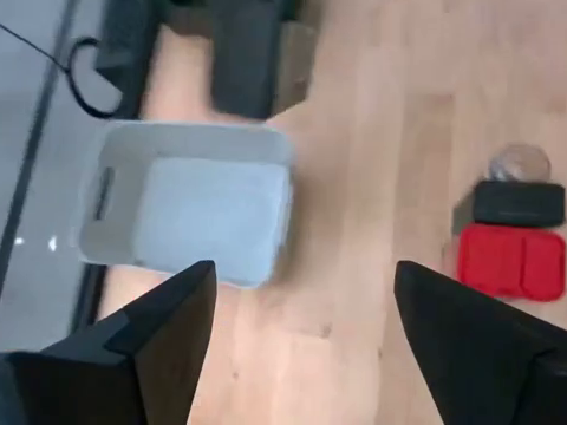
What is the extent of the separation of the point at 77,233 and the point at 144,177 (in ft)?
0.346

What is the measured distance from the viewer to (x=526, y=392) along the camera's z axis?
0.200 feet

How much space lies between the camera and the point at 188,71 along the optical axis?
0.454m

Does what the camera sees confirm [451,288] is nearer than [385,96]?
Yes

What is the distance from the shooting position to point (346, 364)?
0.344 meters

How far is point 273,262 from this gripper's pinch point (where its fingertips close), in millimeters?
194

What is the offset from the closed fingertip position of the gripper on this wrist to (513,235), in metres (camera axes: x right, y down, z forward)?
(0.150, -0.004, 0.154)

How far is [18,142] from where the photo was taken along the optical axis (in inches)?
64.60

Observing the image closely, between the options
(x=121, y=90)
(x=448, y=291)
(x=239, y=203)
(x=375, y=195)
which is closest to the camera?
(x=448, y=291)

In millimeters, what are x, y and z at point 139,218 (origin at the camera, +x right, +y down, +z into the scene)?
(-160, 7, 421)

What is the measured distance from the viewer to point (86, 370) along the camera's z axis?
45mm

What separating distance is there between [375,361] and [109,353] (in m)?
0.321

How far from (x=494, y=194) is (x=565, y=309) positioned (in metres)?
0.131

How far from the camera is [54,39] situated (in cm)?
173.4

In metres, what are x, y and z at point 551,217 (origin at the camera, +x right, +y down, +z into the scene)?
(0.179, 0.004, 0.261)

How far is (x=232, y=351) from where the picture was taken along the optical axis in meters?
0.370

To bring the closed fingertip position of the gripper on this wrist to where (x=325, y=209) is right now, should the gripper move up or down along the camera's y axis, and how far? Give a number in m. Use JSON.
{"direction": "up", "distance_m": 0.023}

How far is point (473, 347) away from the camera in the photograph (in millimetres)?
74

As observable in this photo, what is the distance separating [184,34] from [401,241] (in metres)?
0.352

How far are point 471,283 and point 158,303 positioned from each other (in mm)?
244

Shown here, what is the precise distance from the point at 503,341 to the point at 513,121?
1.172 ft

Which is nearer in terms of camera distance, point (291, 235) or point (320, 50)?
point (291, 235)

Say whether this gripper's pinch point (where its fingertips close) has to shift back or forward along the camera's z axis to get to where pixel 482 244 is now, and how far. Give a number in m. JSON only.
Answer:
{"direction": "forward", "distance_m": 0.157}

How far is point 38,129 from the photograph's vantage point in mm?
1629

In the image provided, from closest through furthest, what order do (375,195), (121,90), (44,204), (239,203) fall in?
(375,195)
(239,203)
(121,90)
(44,204)

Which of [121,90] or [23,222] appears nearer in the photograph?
[121,90]

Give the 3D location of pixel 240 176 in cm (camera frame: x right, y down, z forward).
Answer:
(-4.6, -3.8, 40.6)
